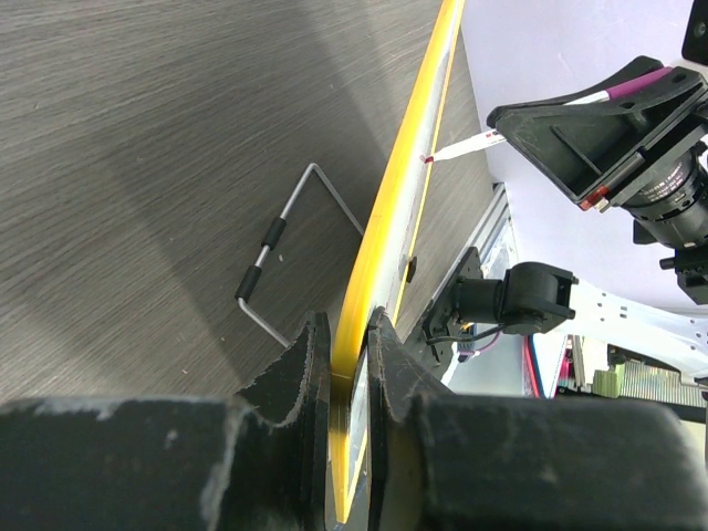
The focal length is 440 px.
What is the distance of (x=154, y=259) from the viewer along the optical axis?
0.260m

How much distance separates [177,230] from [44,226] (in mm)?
73

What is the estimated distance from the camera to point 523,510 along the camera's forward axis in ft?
0.096

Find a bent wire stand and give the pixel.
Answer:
(277, 238)

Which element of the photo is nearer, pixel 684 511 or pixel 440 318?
pixel 684 511

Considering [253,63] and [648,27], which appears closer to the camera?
[253,63]

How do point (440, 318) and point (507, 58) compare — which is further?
point (507, 58)

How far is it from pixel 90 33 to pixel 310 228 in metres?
0.199

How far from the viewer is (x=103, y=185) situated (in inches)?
9.27

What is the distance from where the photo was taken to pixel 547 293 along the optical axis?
20.51 inches

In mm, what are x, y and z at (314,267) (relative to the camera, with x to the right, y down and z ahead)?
(-35, -1, 378)

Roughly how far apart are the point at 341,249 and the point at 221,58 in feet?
0.613

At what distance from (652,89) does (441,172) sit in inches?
12.82

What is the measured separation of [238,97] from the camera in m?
0.310

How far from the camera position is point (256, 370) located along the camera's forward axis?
0.325m

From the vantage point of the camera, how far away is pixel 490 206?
0.746 meters

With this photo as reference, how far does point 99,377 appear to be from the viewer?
0.770 ft

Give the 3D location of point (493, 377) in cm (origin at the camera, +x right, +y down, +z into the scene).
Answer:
(24.2, 19.2, 75.5)
